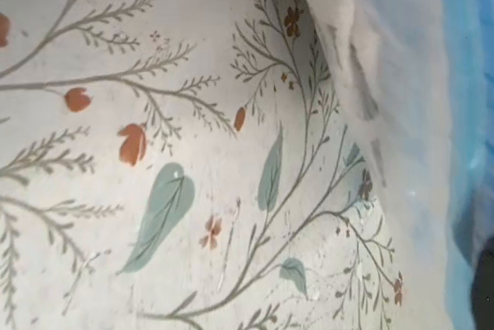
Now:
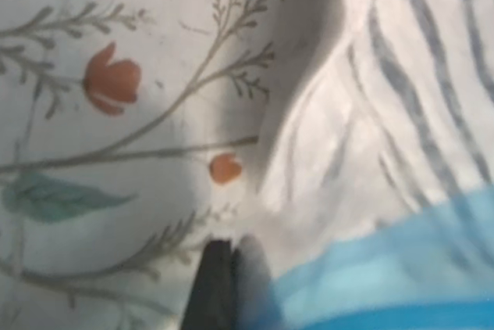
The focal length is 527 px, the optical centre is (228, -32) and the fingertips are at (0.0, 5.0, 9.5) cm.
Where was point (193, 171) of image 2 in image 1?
[53, 101]
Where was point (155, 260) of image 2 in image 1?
[24, 169]
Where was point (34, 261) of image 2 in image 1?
out of view
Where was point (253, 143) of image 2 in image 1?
[99, 81]
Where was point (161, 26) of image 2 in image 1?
out of view
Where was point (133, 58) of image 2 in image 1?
[4, 12]
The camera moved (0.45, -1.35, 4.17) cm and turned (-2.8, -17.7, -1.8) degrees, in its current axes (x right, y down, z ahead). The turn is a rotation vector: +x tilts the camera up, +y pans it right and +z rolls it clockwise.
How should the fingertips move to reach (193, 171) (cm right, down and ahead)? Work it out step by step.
Same point in image 1: (53, 101)
Lens distortion: small
Corrected for the turn = (53, 101) rotated by (2.8, 17.7, 1.8) degrees = (219, 65)
Disparity in y = 65 - 171 = -106 px
Pixels from centre = 65 - (-32) = 97 px
Depth = (focal length × move down - pixels from centre × move ahead) / disparity = (527 × (-1.35) - 97 × 4.17) / (-106) = (-711.45 - 404.49) / (-106) = -1115.94 / (-106) = 10.5 cm
Right of the camera ≈ -0.7 cm
Down from the camera ≈ 3.8 cm
From the fingertips = (right, down, depth) - fingertips = (-0.7, 3.8, 10.5) - (0.0, 5.0, 9.5) = (-0.7, -1.2, 1.0) cm
If I closed now, would that point be between the fingertips? no
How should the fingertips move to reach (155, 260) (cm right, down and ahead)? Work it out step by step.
Same point in image 1: (24, 169)
Lens distortion: small
Corrected for the turn = (24, 169) rotated by (2.8, 17.7, 1.8) degrees = (193, 124)
Disparity in y = 124 - 260 = -136 px
Pixels from centre = 124 - (-32) = 156 px
Depth = (focal length × move down - pixels from centre × move ahead) / disparity = (527 × (-1.35) - 156 × 4.17) / (-136) = (-711.45 - 650.52) / (-136) = -1361.97 / (-136) = 10.0 cm
Right of the camera ≈ -1.4 cm
Down from the camera ≈ 5.2 cm
From the fingertips = (right, down, depth) - fingertips = (-1.4, 5.2, 10.0) - (0.0, 5.0, 9.5) = (-1.4, 0.2, 0.5) cm
If I closed now, would that point be between the fingertips? yes
